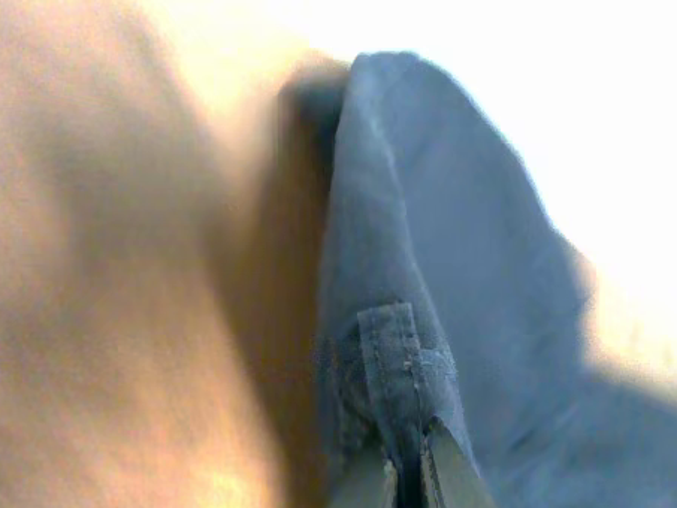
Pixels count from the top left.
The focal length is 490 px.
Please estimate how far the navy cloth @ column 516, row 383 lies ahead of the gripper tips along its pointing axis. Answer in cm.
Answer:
24.9 cm
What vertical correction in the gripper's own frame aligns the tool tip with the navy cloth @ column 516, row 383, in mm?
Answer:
Down 189 mm
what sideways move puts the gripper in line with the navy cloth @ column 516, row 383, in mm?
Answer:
Right 89 mm
